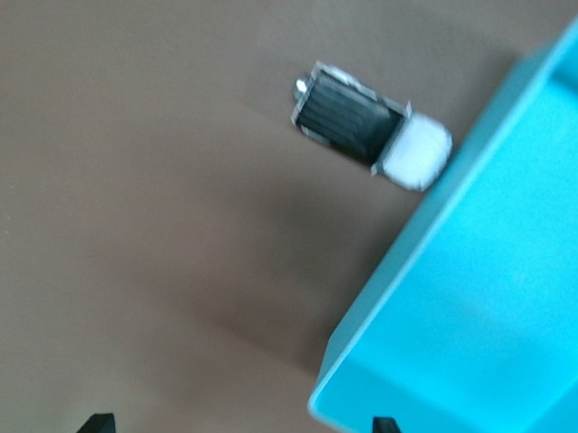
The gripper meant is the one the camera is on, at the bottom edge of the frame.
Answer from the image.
### How far is the turquoise bin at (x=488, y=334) beyond where the jaws currently end, along the gripper axis? In centimeters, please. Format: JSON
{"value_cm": 24.1}

### The gripper needs to line up with the turquoise bin; what side-to-side move does that take? In centimeters, please. Format: JSON Count right as positive.
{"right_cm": 21.3}

